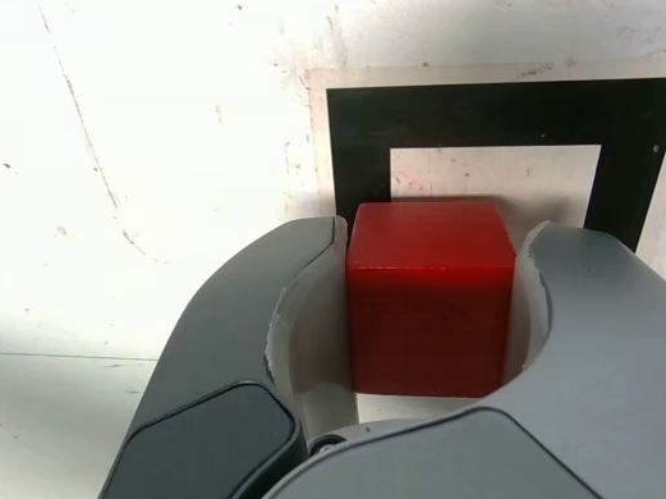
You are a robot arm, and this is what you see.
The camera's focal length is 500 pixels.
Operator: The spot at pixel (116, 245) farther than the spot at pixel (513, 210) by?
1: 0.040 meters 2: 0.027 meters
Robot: 2: 0.027 meters
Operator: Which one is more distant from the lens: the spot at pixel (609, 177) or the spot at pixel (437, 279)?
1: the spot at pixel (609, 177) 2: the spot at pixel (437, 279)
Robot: 1: the spot at pixel (609, 177)
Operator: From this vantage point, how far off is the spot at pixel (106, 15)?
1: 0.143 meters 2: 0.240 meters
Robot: 1: 0.143 meters
